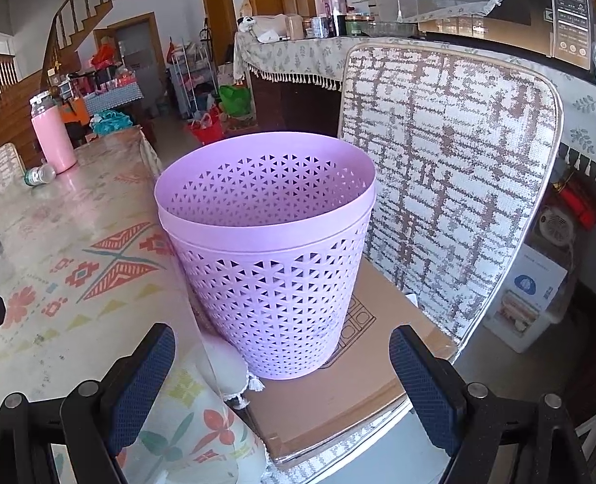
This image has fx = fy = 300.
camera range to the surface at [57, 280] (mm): 204
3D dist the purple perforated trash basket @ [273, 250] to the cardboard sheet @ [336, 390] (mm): 246
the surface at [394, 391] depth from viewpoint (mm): 339
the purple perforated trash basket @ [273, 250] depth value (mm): 201
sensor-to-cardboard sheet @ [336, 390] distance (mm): 348
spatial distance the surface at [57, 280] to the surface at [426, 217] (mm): 504
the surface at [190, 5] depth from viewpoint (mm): 3376
